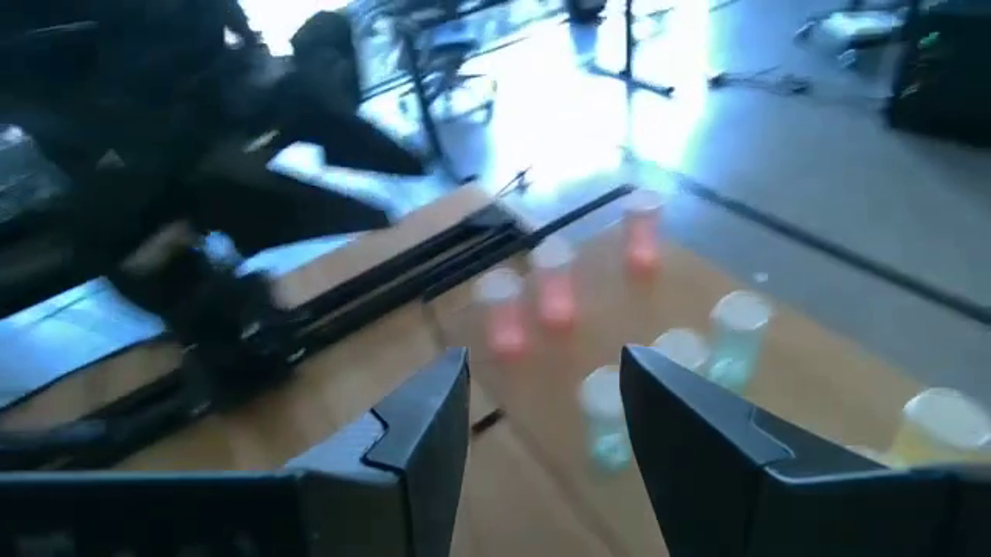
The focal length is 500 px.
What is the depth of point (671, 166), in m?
2.34
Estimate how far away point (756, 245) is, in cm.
185.1
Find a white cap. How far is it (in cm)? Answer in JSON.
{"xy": [683, 347], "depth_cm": 25.4}
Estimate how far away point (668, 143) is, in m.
2.52
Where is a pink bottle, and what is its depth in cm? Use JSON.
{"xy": [497, 291], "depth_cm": 31.1}
